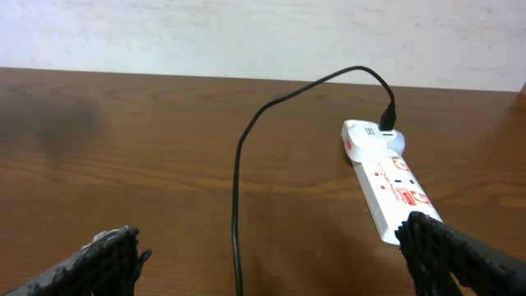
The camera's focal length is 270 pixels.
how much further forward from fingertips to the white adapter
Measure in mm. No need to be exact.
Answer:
168 mm
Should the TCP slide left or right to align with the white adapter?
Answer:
right
